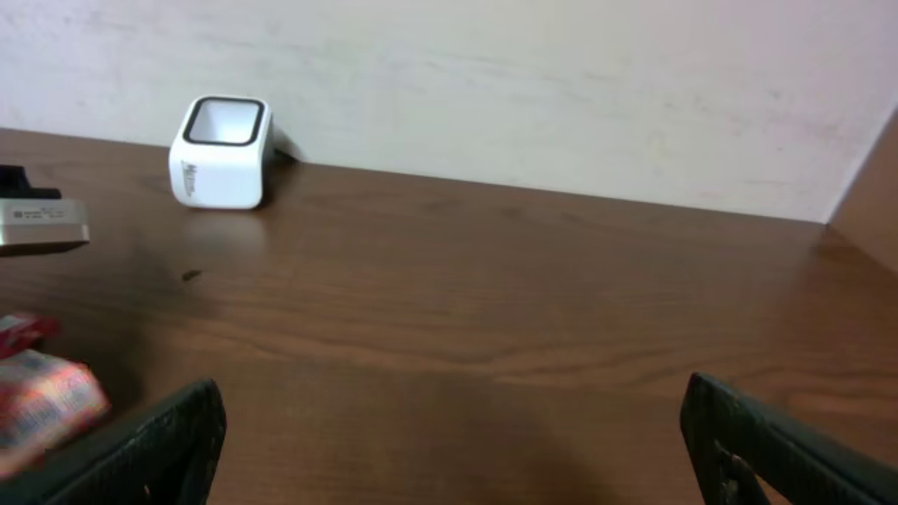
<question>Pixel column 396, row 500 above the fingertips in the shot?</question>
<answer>no</answer>
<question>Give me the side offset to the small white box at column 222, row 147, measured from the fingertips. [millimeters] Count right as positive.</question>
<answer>-224</answer>
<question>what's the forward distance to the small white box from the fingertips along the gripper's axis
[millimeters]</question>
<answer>380</answer>
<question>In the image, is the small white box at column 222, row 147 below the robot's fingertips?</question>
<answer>no</answer>
